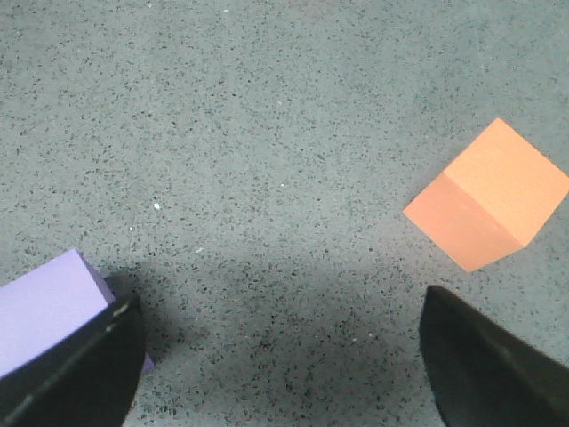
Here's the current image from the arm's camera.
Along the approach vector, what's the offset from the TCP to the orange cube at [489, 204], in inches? 5.3
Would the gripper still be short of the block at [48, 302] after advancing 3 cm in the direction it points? yes
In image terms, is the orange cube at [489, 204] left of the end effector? no
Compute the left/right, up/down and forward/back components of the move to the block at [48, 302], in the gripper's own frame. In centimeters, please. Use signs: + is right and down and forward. -10.6, 3.8, 6.7
